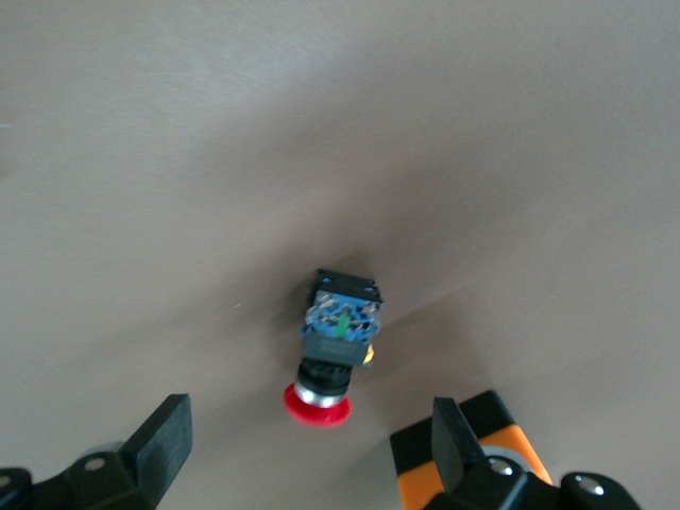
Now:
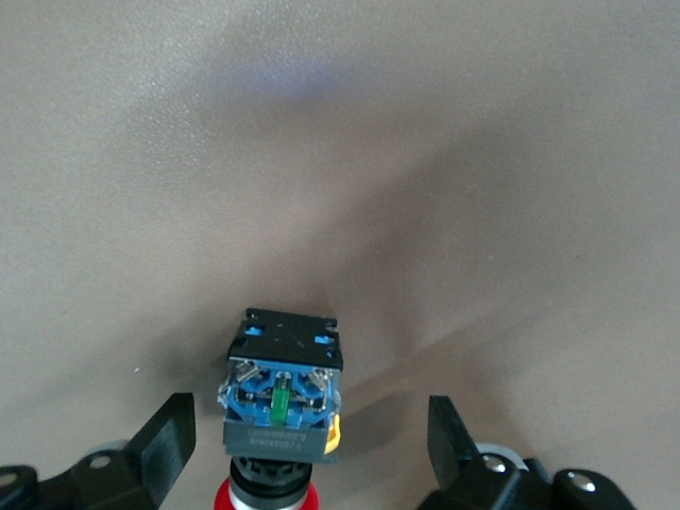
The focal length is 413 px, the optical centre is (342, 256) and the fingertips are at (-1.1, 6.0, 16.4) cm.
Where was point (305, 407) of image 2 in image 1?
[357, 328]
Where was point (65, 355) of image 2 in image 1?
[190, 292]
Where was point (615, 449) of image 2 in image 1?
[549, 388]
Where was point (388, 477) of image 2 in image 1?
[393, 397]
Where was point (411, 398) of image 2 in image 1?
[415, 339]
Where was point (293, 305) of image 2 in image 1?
[347, 270]
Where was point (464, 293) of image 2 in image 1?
[455, 269]
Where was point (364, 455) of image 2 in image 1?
[379, 380]
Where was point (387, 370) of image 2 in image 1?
[402, 317]
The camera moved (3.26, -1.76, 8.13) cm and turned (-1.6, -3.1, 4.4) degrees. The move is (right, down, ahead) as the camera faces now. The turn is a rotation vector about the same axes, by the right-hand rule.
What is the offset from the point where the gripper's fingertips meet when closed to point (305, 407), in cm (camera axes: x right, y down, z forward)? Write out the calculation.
Match in image 1: (357, 328)
Lens distortion: small
Corrected for the turn = (357, 328) rotated by (1.6, 3.1, -4.4) degrees = (384, 314)
Parallax in y = 314 - 407 = -93 px
Pixels from centre = 314 - 256 = 58 px
Depth = (focal length · move down - pixels from centre · move ahead) / parallax = (413 · (-1.76) - 58 · 8.13) / (-93) = (-726.88 - 471.54) / (-93) = -1198.42 / (-93) = 12.9 cm
Right of the camera = (x - centre x) · depth / focal length = (305 - 342) · 12.9 / 413 = -1.2 cm
Down from the camera = (y - centre y) · depth / focal length = (407 - 256) · 12.9 / 413 = 4.7 cm
From the fingertips = (right, down, depth) - fingertips = (-1.2, 4.7, 12.9) - (-1.1, 6.0, 16.4) = (-0.1, -1.3, -3.5) cm
Between the fingers? maybe
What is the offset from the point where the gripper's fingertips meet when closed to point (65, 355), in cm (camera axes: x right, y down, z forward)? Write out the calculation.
Match in image 1: (190, 292)
Lens distortion: small
Corrected for the turn = (190, 292) rotated by (1.6, 3.1, -4.4) degrees = (218, 290)
Parallax in x = 218 - 65 = 153 px
Pixels from centre = 218 - 342 = -124 px
Depth = (focal length · move right - pixels from centre · move ahead) / parallax = (413 · 3.26 - (-124) · 8.13) / 153 = (1346.38 - (-1008.12)) / 153 = 2354.5 / 153 = 15.4 cm
Right of the camera ≈ -10.5 cm
Down from the camera ≈ 3.7 cm
From the fingertips = (right, down, depth) - fingertips = (-10.5, 3.7, 15.4) - (-1.1, 6.0, 16.4) = (-9.4, -2.3, -1.0) cm
Between the fingers? no
